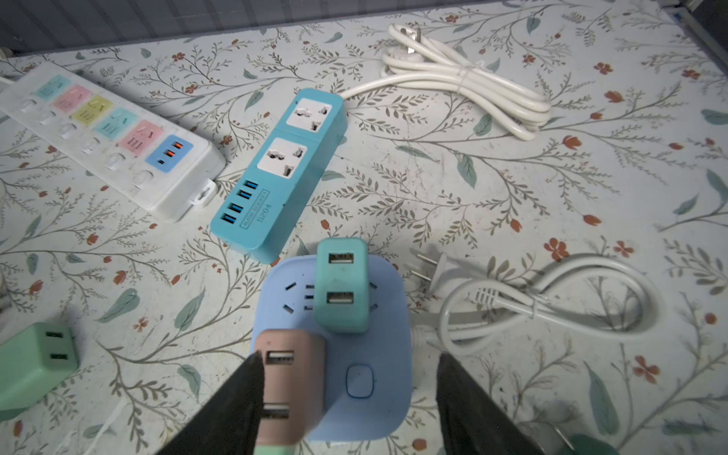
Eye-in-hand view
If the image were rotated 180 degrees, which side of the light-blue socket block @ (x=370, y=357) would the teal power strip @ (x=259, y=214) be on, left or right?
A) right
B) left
A

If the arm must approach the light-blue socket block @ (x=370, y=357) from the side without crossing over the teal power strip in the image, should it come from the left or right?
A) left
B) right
B

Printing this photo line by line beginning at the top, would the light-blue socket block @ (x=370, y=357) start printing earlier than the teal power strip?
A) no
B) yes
A

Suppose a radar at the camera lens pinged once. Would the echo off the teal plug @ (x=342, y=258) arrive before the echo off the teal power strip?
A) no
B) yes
B

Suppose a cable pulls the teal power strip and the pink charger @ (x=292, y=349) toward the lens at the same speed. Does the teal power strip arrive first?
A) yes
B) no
B

